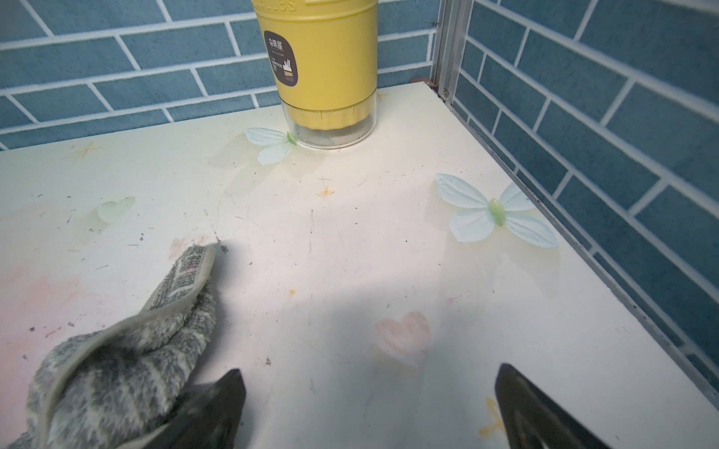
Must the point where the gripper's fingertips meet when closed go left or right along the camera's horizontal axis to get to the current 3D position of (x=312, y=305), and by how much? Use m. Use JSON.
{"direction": "left", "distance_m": 0.034}

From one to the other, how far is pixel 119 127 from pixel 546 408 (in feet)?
1.775

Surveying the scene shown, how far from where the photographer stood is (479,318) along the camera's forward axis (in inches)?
6.77

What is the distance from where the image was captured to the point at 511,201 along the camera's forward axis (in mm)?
238

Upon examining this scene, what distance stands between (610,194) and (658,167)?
36 millimetres

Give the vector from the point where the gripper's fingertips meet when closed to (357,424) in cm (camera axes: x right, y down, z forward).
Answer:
(-0.2, 5.0, 4.5)

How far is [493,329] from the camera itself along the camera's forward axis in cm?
16.8

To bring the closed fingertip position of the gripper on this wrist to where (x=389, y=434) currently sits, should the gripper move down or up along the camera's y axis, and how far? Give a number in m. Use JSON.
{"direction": "down", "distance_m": 0.053}

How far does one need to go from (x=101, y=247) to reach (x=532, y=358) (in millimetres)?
348

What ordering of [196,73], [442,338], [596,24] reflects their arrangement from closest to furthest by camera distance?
1. [442,338]
2. [596,24]
3. [196,73]

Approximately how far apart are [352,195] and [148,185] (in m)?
0.221

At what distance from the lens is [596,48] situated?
215 mm

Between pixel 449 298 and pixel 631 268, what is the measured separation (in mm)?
180

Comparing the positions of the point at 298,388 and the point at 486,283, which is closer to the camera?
the point at 298,388

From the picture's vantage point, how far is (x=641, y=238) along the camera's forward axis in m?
0.210

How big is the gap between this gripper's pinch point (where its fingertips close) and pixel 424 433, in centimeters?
7.5

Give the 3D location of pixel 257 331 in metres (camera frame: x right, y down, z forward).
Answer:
(-0.070, 0.065, 0.173)

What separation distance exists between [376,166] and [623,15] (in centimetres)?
22.1

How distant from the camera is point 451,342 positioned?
0.537 ft

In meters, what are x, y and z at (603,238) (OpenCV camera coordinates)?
(0.232, 0.009, 0.239)

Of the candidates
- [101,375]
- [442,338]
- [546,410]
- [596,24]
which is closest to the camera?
[546,410]

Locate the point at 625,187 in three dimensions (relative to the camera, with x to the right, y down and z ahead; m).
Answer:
(0.227, -0.033, 0.215)

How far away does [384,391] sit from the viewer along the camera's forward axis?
5.85 inches

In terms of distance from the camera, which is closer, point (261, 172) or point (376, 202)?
point (376, 202)

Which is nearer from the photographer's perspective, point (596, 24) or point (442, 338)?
point (442, 338)

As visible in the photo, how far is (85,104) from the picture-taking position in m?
0.347

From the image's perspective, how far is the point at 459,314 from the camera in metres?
0.174
